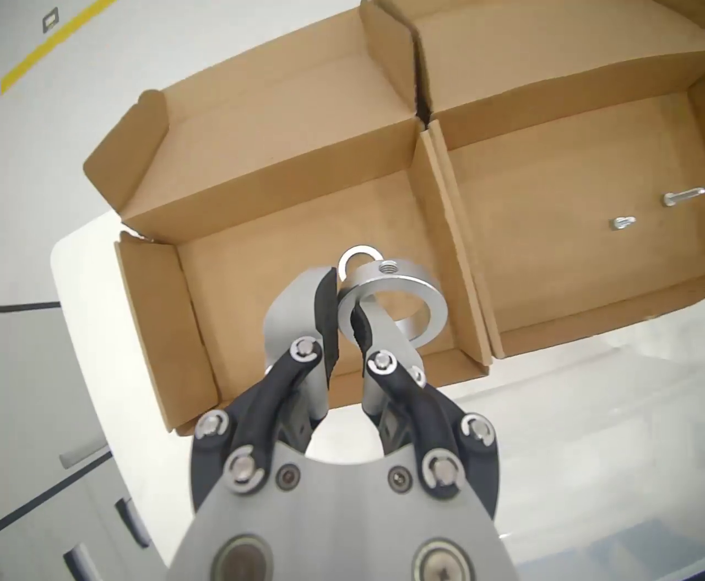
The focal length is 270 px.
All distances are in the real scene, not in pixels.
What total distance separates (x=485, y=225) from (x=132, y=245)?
0.38 metres

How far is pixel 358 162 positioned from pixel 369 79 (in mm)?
95

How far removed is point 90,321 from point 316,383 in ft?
1.42

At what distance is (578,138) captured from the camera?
0.25m

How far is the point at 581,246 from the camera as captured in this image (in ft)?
0.85

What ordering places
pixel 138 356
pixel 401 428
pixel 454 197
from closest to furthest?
pixel 401 428, pixel 454 197, pixel 138 356

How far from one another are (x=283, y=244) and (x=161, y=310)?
0.15 metres

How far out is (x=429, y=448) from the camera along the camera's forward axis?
6.5 cm

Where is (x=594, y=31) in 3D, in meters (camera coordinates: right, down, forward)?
(0.244, -0.255, 0.214)

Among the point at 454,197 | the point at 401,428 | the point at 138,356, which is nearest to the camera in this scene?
the point at 401,428

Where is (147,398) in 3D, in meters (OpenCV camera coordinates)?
(-0.262, 0.140, 0.340)

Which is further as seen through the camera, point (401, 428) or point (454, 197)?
point (454, 197)

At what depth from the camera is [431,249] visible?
0.28 metres

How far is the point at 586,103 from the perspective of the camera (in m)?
0.23

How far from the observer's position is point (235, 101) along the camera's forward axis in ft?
1.14

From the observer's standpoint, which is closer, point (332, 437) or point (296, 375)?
point (296, 375)

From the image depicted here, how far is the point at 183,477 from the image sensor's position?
0.34 metres

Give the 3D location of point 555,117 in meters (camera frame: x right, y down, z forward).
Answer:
(0.216, -0.180, 0.250)

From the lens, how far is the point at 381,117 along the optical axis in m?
0.23

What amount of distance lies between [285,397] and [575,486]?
1.293 ft

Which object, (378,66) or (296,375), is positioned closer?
(296,375)

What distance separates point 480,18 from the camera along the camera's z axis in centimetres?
27.1

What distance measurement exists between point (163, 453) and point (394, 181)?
1.489 ft
